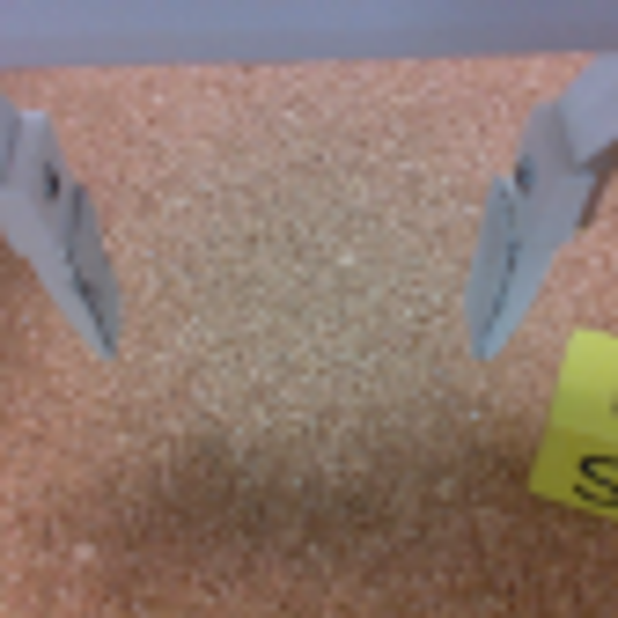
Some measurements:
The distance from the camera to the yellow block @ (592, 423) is 7.6 in.
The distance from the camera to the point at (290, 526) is 8.5 in.
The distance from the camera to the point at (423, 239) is 11.4 in.
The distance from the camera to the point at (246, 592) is 8.0 in.
